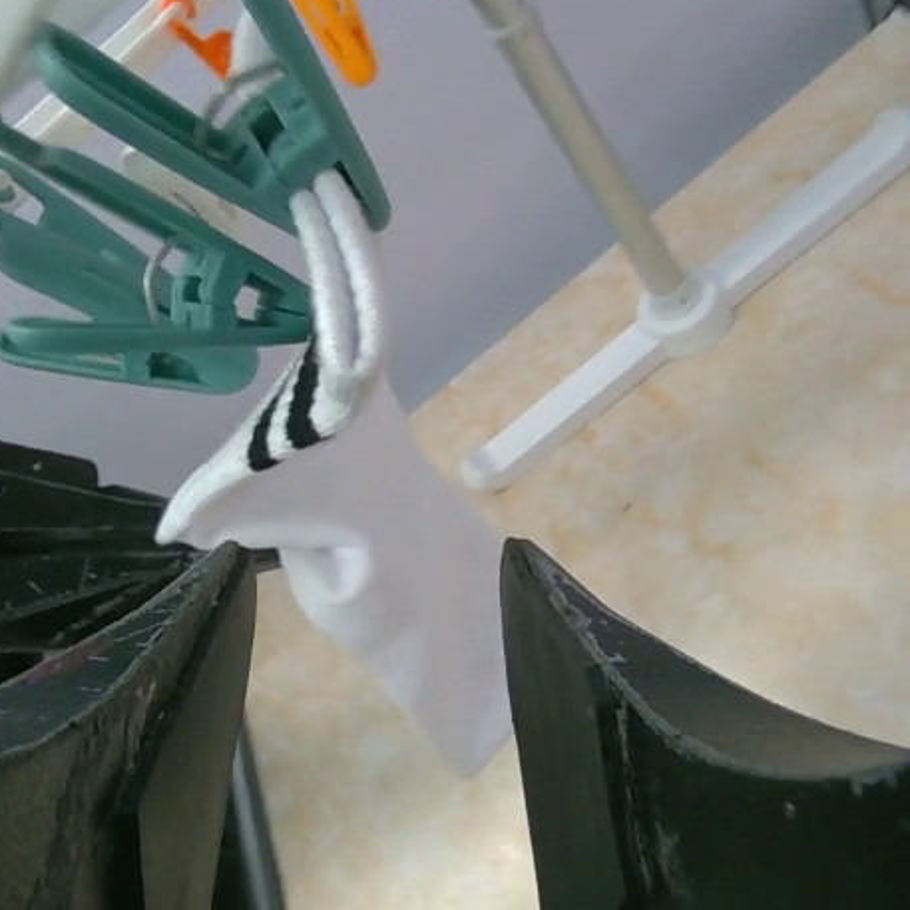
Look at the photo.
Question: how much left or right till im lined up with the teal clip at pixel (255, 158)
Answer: Left: 2.0 cm

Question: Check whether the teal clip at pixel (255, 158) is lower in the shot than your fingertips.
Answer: No

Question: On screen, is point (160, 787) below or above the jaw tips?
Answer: Below

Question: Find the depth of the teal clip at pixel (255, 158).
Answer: About 14.4 cm

